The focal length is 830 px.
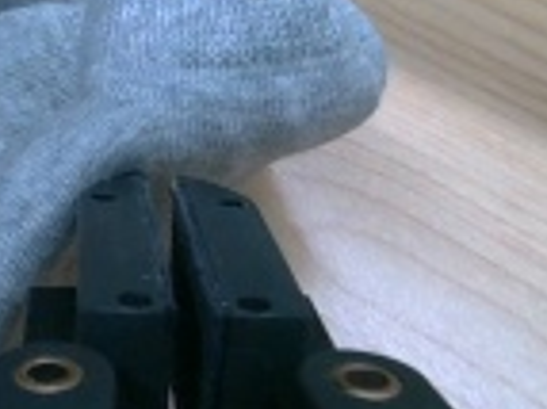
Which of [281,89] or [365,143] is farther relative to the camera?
[365,143]

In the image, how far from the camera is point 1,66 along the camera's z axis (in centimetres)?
9.6

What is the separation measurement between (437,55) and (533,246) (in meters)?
0.042

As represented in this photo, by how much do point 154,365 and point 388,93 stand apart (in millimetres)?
102

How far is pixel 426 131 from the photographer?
6.30 inches

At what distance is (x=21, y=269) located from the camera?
8.5cm

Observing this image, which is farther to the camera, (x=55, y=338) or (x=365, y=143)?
(x=365, y=143)

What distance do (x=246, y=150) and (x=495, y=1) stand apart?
0.324 feet

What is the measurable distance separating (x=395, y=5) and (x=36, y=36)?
0.320 ft

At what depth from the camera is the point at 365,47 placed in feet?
0.329

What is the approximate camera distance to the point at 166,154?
9.1 centimetres

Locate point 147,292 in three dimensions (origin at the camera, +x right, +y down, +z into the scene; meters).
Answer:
(-0.011, 0.008, 0.074)

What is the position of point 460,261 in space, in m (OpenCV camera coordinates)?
(0.030, 0.010, 0.147)

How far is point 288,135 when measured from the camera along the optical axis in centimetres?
9.9

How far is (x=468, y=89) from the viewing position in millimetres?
166

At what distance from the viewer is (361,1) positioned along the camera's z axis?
0.575 feet

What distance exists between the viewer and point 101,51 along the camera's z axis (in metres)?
0.092

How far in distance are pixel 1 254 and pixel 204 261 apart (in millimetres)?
23

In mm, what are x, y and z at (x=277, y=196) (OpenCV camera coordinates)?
(0, -1, 149)
